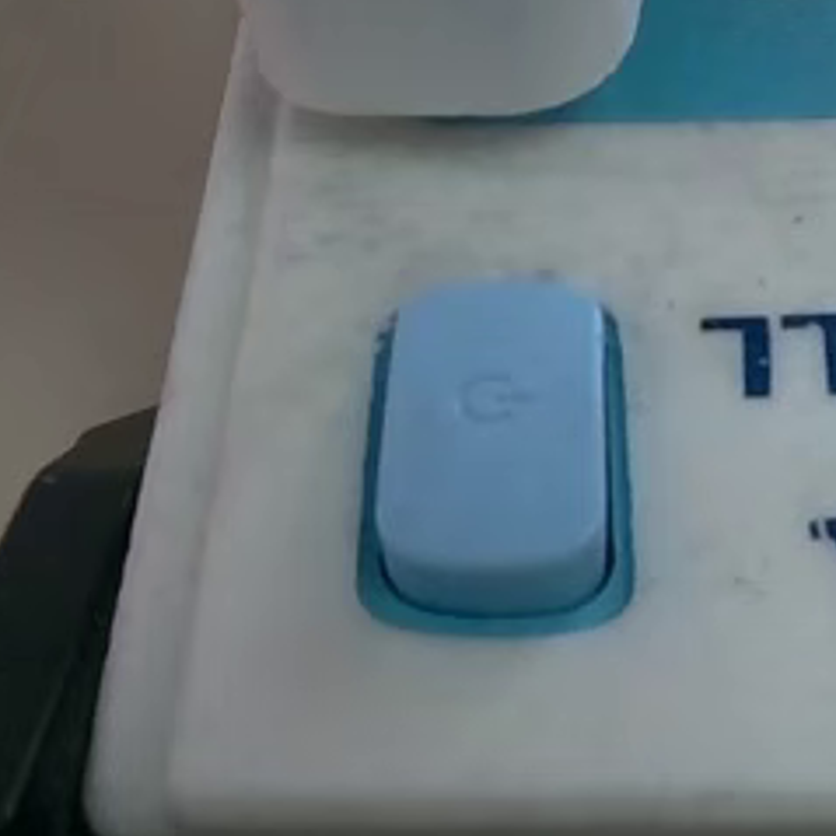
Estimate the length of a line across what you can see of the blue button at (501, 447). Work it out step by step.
Physical span ≈ 1.1 cm
Edges: (379, 447), (606, 447)
Span in pixels = 606 − 379 = 227 px
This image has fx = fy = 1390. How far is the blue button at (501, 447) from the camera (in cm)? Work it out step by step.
Distance from the camera = focal length × physical span / span in pixels = 1390 × 1.1 / 227 = 6.7 cm
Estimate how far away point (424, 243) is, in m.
0.08
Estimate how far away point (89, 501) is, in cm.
8.0
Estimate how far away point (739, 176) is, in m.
0.08
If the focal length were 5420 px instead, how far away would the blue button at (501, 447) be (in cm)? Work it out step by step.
Distance from the camera = focal length × physical span / span in pixels = 5420 × 1.1 / 227 = 26.3 cm
